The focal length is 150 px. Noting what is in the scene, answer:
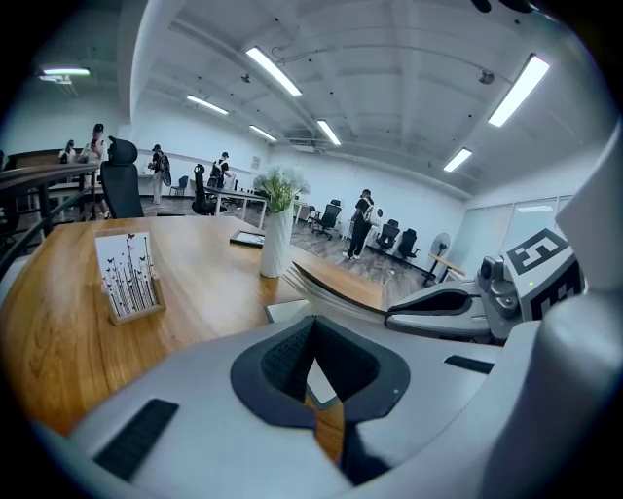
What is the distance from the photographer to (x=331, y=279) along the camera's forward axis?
506mm

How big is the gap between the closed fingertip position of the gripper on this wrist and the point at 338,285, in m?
0.386

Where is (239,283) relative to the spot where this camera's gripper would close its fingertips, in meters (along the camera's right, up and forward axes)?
(-0.190, -0.040, 0.233)

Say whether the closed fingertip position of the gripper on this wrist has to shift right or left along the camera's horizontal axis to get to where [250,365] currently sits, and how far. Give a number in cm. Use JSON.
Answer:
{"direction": "left", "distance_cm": 3.5}

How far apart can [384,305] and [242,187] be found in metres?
6.159

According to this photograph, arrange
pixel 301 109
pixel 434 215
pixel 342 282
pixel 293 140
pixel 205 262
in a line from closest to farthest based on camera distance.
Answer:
pixel 205 262, pixel 342 282, pixel 301 109, pixel 434 215, pixel 293 140

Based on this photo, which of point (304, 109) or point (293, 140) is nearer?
point (304, 109)

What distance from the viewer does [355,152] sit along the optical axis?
4399 millimetres

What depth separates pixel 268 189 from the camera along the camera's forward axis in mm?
346

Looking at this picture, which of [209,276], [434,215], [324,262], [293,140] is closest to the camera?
[209,276]

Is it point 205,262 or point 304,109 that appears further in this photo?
point 304,109

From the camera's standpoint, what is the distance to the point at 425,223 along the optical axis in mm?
3928

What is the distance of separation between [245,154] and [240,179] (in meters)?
1.048

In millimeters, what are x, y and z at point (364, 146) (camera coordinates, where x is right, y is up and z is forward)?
(1680, 3191, 4041)

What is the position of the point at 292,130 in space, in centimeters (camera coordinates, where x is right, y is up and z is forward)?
(-73.9, 438.5, 468.3)

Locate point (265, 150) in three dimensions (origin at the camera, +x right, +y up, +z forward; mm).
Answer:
(-2074, 4239, 5686)

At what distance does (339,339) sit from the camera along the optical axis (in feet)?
0.256

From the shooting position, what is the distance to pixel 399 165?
3858 millimetres

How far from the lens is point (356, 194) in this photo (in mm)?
4779

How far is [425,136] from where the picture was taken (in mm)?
2770

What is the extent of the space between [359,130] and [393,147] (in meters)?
1.193

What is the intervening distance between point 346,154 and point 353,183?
42.09 inches

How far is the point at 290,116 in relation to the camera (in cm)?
378.1

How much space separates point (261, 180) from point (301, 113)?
4748mm

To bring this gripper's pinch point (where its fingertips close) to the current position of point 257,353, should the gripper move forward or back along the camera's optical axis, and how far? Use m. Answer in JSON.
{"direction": "back", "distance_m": 0.049}

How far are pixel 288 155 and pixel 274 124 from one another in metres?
1.500
